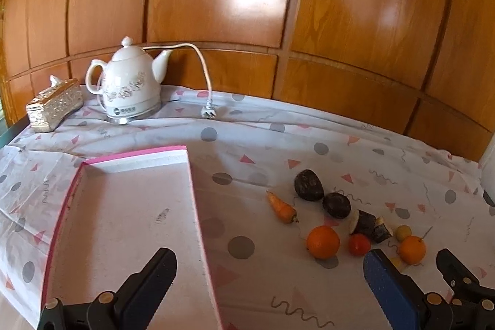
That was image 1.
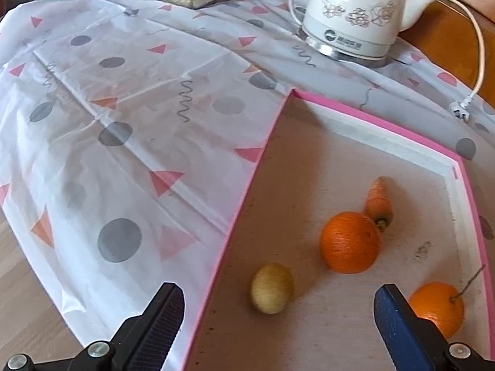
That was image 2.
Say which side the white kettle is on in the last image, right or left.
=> right
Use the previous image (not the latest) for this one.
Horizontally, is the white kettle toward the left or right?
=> left
